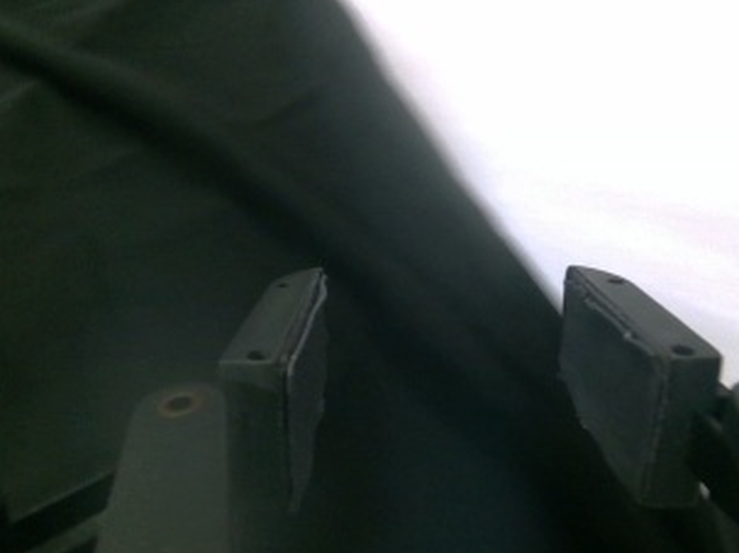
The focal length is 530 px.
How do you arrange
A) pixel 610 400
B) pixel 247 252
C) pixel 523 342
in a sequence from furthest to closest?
1. pixel 247 252
2. pixel 523 342
3. pixel 610 400

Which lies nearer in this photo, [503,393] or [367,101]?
[503,393]

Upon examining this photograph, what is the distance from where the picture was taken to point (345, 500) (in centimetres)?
12.1

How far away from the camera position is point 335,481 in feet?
0.413

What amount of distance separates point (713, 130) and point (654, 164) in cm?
2.5

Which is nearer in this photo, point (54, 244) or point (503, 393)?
point (503, 393)

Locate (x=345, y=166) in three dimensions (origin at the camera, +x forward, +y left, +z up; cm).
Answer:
(18.7, 0.8, 3.9)

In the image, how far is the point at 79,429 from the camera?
5.96 inches

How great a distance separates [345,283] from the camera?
163mm

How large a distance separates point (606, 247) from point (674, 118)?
0.193 feet

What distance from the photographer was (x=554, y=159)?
0.175m

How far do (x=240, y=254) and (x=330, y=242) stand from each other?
32mm

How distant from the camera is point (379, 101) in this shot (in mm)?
203

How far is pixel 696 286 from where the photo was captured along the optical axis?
14.3cm

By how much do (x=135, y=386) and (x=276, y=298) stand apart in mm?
90

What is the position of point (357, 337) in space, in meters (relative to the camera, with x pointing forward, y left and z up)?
(0.153, 0.003, -0.018)

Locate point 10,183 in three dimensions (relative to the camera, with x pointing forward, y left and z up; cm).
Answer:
(21.2, 13.9, 3.6)

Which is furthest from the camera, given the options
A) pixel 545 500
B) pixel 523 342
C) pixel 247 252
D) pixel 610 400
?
pixel 247 252

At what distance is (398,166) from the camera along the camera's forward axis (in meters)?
0.183

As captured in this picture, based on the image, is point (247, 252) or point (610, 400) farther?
point (247, 252)

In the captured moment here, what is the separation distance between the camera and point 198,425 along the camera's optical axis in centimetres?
6.4

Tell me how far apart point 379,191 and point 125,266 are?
3.57 inches

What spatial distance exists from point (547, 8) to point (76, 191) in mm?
202
